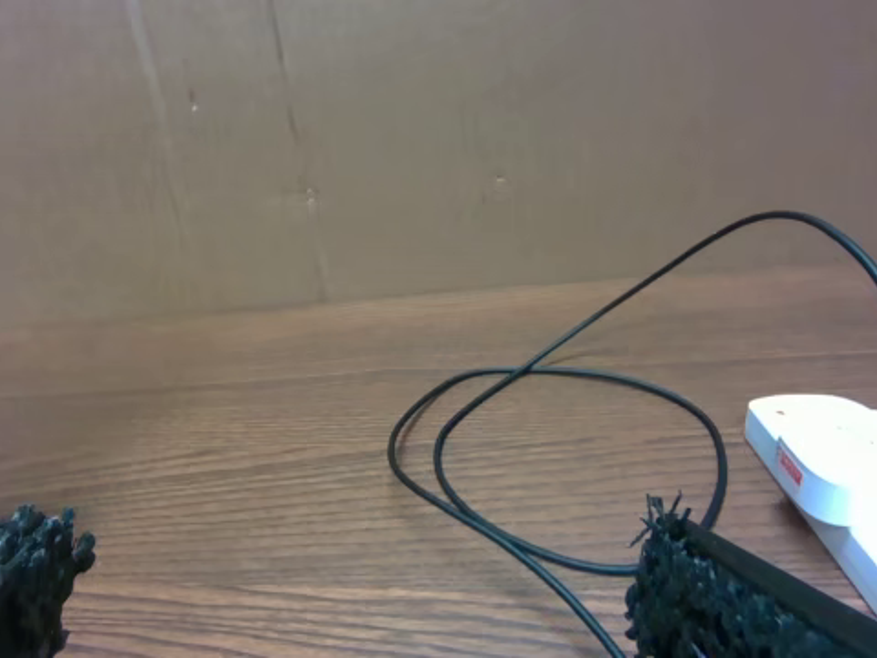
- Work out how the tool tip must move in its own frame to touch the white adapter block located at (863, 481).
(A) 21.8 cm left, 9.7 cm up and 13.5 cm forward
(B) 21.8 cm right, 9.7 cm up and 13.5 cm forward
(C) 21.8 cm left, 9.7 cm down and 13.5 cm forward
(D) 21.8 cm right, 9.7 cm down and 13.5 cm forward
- D
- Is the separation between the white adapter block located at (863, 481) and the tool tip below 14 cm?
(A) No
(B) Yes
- A
